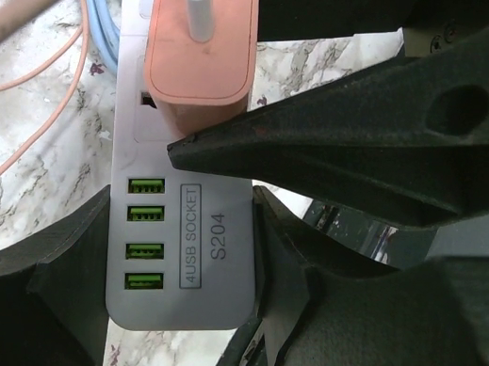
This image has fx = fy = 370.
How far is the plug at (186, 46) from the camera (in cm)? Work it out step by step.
Actual size ~ 2.7 cm
Opposite edges: (147, 44), (256, 52)
Size in pixels = sqrt((256 - 147)**2 + (52 - 44)**2) = 109 px
Distance from the camera = focal length * actual size / size in pixels = 370 * 2.7 / 109 = 9.2 cm
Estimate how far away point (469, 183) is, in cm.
8.5
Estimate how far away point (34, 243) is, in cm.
8.9
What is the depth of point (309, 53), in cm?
33.3
